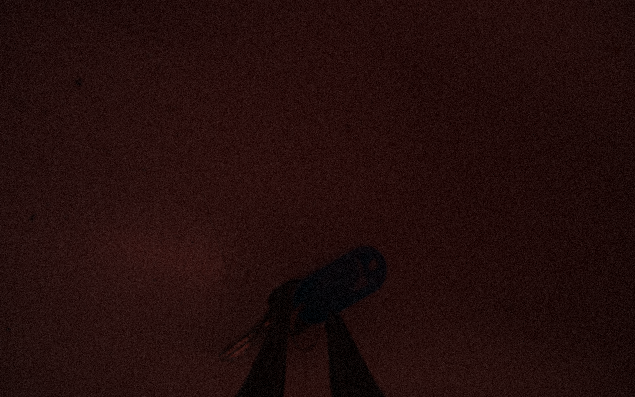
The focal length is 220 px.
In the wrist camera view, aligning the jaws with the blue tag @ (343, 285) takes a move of 2 cm to the right and 1 cm up.
